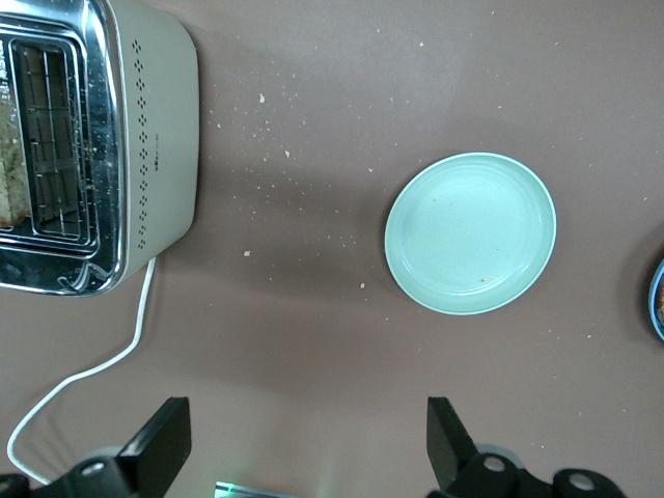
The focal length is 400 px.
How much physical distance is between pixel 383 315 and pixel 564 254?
239 mm

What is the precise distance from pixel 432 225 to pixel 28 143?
395 millimetres

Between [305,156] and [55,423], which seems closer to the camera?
[305,156]

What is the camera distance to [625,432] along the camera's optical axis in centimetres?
58.2

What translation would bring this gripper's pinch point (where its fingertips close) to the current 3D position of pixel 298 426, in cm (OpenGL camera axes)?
(-4.6, -19.7, -43.4)

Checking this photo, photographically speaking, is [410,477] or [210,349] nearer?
[210,349]

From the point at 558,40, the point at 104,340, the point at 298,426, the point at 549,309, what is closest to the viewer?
the point at 558,40

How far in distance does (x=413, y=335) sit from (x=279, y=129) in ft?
1.031

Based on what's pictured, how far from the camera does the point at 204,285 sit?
20.60 inches

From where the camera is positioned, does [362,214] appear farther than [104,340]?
No

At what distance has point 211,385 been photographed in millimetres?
576

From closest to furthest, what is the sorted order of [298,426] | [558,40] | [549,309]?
[558,40]
[549,309]
[298,426]

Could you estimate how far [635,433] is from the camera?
1.911 ft

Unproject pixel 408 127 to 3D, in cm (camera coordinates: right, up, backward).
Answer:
(8.2, 14.2, -45.1)

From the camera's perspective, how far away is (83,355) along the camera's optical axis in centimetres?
56.4

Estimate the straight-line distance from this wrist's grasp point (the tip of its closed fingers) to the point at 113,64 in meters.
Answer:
0.264

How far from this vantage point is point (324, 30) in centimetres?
42.1

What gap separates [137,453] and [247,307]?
424mm

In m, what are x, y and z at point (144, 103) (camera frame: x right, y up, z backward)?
(-0.152, 0.120, -0.317)

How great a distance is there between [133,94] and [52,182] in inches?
4.07

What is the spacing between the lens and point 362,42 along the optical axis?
42.4cm

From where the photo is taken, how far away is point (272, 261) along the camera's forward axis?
1.673 ft

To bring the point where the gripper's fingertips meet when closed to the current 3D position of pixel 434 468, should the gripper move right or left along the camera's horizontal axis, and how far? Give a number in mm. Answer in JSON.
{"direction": "right", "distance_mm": 44}

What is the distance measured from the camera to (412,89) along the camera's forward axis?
1.438 ft

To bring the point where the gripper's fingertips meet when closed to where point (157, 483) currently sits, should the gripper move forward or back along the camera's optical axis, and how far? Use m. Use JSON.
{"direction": "back", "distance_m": 0.041}

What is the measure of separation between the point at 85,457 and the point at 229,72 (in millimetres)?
622

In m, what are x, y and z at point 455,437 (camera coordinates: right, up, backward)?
(0.036, -0.055, -0.119)
